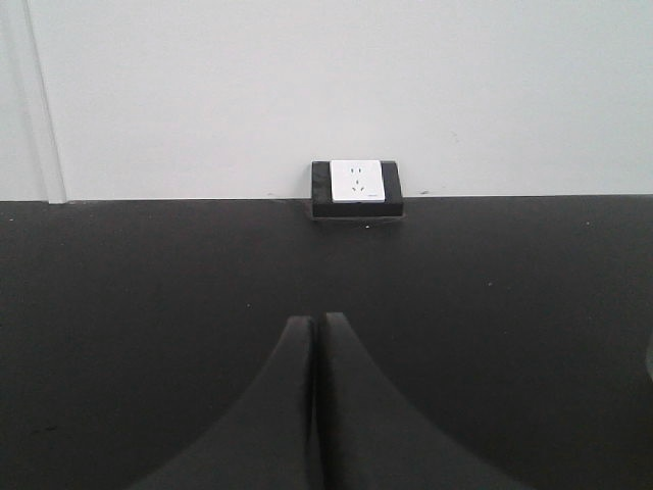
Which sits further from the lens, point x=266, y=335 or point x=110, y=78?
point x=110, y=78
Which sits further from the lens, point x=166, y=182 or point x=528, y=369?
point x=166, y=182
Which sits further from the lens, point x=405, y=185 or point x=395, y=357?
point x=405, y=185
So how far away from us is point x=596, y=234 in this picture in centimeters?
75.8
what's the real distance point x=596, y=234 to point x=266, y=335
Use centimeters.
53.2
